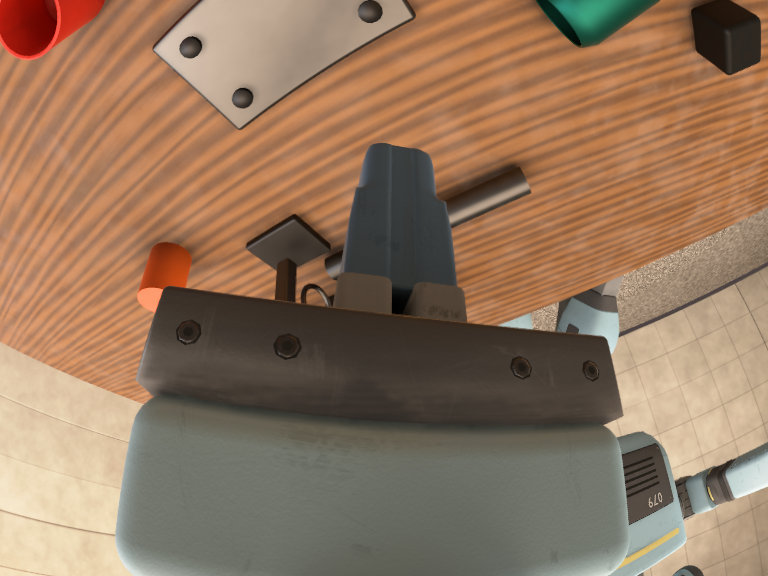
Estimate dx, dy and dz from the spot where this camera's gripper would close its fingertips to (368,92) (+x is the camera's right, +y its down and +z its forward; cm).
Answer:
(-1.3, -11.5, 13.9)

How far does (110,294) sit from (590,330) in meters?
1.024

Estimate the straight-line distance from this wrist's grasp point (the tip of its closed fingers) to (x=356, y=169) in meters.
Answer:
0.214

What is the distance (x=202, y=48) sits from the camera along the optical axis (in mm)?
208

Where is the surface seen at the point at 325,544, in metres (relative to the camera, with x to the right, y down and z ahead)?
(-0.008, 0.037, 0.046)

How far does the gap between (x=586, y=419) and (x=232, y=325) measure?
2.72 inches

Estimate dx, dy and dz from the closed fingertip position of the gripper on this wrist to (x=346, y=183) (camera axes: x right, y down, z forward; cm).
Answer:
(-3.5, -6.1, 21.2)

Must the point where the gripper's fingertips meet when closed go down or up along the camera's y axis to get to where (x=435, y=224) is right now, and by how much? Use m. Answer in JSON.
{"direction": "down", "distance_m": 0.017}

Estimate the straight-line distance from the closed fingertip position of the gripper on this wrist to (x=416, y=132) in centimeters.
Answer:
20.0

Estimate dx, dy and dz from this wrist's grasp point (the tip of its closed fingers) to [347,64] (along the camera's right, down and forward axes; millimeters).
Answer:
(-28, -128, 118)

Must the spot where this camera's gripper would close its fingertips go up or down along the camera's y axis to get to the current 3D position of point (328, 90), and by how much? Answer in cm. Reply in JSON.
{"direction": "up", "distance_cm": 11.5}

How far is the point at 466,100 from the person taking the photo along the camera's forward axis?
0.278 meters

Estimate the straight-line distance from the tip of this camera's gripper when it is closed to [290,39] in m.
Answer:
0.173

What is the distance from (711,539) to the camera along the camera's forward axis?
1.559 meters

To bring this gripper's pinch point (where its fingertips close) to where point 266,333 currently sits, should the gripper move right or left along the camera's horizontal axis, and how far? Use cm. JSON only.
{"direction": "left", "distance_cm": 2.2}

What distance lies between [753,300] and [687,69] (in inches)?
128.12

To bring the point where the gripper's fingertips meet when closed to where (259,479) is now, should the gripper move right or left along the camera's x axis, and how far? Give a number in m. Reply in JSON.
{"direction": "left", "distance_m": 0.020}

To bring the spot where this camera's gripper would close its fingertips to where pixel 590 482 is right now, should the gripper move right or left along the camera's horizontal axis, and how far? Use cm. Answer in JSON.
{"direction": "right", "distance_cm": 3.6}

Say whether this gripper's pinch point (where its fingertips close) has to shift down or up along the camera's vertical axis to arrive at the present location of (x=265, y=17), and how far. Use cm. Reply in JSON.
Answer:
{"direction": "up", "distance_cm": 14.3}

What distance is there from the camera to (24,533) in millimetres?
975
